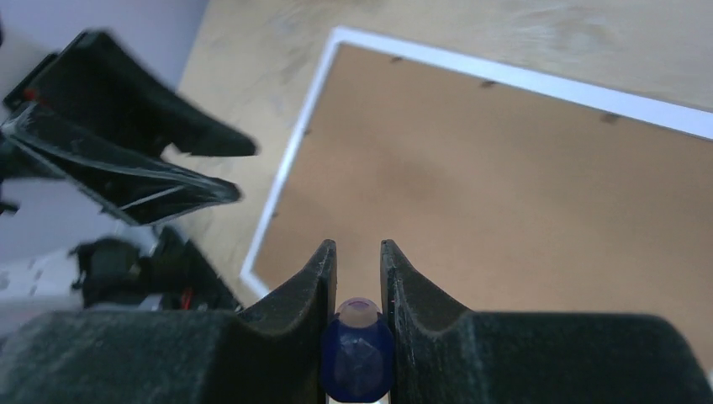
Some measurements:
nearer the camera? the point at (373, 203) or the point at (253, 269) The point at (373, 203).
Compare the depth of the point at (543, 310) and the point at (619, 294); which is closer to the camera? The point at (619, 294).
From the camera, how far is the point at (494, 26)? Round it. Roughly 32 centimeters.
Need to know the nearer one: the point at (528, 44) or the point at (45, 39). The point at (528, 44).
